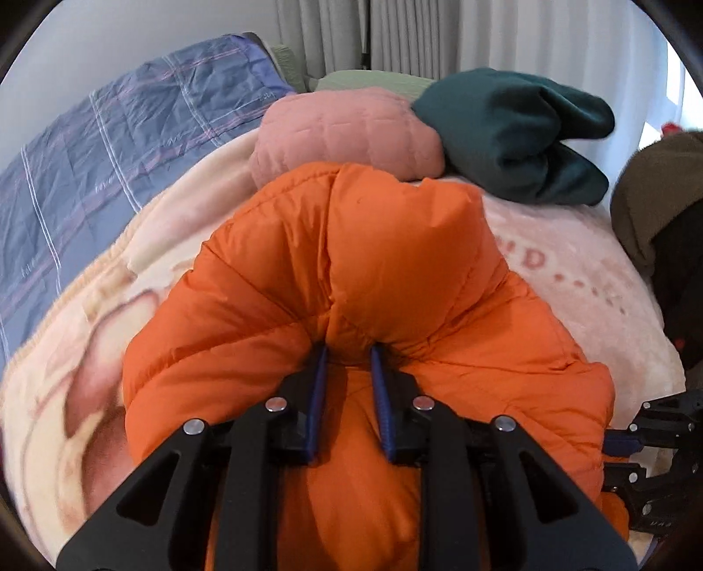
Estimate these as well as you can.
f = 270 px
Input: How much more depth does the bed seen at <571, 281> have than the jacket seen at <365, 264>?
A. 131 mm
B. 18 mm
C. 67 mm
D. 35 mm
Output: C.
Input: How much more depth does pixel <190, 145> have than pixel <427, 368>?
A. 1635 mm
B. 924 mm
C. 522 mm
D. 295 mm
Output: C.
Input: How much more depth does pixel <293, 319> have than pixel <447, 223>?
A. 38 mm
B. 23 mm
Output: B.
Input: How much more depth does pixel <274, 95> have than pixel <317, 240>?
A. 282 mm
B. 430 mm
C. 656 mm
D. 185 mm
Output: C.
Input: If I'm looking through this camera, how far away is pixel <281, 234>?
A. 558 mm
B. 320 mm
C. 105 mm
D. 184 mm
Output: C.
